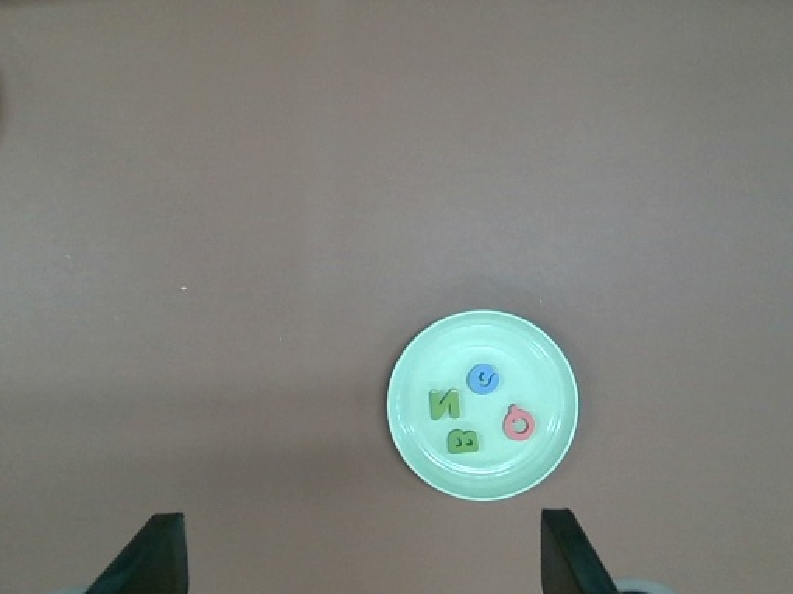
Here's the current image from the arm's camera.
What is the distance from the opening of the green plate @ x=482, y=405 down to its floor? 1.8 centimetres
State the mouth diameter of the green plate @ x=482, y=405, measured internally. 18.6 centimetres
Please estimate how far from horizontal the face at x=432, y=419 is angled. 2 deg
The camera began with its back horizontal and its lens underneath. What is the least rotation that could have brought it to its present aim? 2 deg
